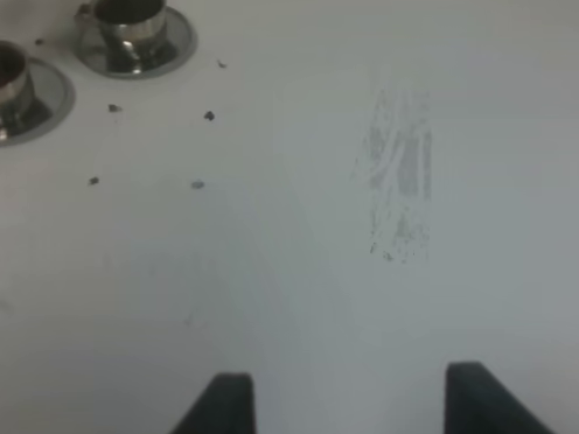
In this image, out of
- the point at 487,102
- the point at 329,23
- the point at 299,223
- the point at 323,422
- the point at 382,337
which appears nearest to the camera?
the point at 323,422

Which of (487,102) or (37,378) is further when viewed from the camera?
(487,102)

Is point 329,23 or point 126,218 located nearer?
point 126,218

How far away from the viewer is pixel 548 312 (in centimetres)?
41.4

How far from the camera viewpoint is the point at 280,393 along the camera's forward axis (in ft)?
1.254

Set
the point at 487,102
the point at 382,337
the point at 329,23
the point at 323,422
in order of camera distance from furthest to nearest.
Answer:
the point at 329,23 → the point at 487,102 → the point at 382,337 → the point at 323,422

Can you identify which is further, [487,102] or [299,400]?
[487,102]

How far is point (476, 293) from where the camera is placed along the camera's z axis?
42.3 cm

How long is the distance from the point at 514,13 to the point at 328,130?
22.5 cm

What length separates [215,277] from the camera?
0.433 meters

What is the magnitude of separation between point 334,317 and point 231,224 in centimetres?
9.7

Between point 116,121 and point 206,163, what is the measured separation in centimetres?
8.1

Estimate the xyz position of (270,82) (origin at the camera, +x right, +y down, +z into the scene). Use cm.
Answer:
(-1.5, -10.6, 55.6)

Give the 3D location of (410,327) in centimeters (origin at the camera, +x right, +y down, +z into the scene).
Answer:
(7.1, 6.5, 40.8)

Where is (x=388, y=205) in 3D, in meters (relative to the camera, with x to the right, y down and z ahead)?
(0.066, -0.007, 0.470)

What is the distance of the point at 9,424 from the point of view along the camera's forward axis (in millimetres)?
374

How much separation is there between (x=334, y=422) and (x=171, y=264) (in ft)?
0.471

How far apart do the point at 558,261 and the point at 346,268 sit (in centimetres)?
13.4

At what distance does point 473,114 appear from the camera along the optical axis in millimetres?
528

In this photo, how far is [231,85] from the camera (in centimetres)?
55.3

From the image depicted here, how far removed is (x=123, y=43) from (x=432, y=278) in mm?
302

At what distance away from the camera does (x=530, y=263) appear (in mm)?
438

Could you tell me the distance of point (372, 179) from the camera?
486mm
